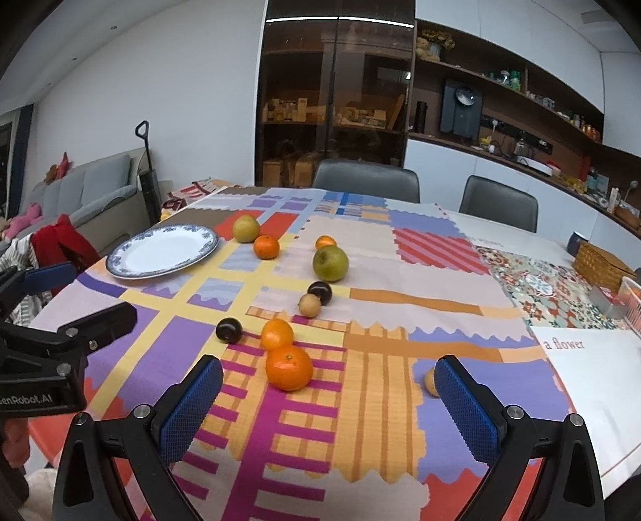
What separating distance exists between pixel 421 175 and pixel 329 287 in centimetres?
113.8

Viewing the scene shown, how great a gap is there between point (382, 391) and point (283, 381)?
0.09 metres

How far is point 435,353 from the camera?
24.3 centimetres

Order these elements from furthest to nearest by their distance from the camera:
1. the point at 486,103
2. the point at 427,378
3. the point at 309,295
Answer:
the point at 486,103
the point at 309,295
the point at 427,378

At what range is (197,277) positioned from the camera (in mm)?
342

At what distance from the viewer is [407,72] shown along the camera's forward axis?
3.516ft

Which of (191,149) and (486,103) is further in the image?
(191,149)

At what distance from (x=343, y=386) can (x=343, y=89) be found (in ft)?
5.16

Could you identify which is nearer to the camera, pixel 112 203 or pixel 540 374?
pixel 540 374

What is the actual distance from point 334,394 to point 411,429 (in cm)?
7.4

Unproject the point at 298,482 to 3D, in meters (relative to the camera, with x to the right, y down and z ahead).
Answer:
(-0.017, 0.152, 0.129)

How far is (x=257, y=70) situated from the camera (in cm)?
113.5

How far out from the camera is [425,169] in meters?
1.19

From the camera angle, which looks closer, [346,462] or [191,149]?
[346,462]

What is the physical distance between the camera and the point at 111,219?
1.50 m

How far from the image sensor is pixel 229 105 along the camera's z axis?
153.4 cm

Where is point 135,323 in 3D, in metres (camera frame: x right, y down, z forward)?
(-0.106, 0.034, 0.117)

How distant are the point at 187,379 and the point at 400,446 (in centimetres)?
16.7

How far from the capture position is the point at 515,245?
1.923 feet

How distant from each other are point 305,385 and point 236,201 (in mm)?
592

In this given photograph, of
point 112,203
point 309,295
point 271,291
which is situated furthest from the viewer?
point 112,203

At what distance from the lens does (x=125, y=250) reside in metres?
0.39

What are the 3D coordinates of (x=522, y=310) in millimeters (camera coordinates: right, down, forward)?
(327, 73, 318)
